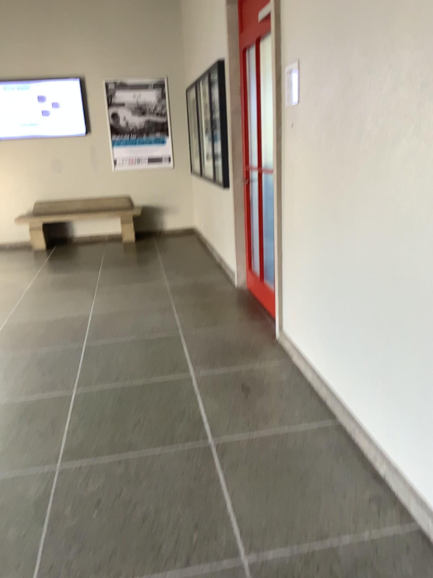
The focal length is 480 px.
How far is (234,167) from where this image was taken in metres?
4.07

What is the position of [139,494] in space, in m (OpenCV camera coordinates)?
(-0.31, 0.84, 1.94)

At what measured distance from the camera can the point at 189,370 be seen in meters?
2.96

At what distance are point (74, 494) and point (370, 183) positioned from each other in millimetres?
1722

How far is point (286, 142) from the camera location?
9.02ft

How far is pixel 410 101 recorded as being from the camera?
60.9 inches

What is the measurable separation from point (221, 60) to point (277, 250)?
2.03 meters

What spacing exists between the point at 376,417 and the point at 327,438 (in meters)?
0.31

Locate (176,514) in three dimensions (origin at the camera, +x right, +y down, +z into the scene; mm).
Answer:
(-158, 866, 1825)

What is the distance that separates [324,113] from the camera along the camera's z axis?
220 centimetres

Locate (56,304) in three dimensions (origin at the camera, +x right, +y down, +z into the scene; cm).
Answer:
(-144, 16, 427)

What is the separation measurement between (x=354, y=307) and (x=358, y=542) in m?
0.92

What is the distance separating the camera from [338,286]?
2260 millimetres

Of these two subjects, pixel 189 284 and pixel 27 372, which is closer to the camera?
pixel 27 372

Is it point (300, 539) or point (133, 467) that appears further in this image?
point (133, 467)

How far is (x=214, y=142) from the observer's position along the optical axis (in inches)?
185

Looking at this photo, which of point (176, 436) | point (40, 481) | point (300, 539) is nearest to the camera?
point (300, 539)

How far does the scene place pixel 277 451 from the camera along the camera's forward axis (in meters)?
2.15

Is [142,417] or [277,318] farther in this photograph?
[277,318]

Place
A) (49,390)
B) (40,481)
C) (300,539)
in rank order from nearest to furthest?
(300,539) < (40,481) < (49,390)

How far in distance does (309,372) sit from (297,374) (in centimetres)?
8

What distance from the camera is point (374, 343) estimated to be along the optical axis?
1963 millimetres

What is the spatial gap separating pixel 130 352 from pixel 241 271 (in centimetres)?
145
